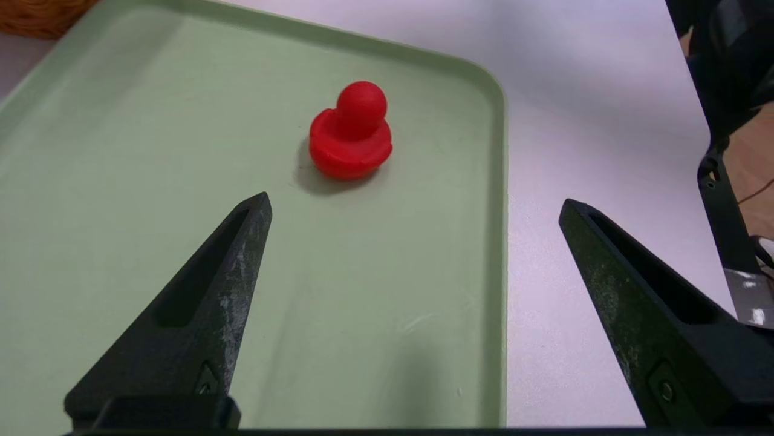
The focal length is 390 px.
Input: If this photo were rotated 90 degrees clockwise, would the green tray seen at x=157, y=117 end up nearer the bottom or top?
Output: top
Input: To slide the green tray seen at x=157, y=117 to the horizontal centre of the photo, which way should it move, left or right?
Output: right
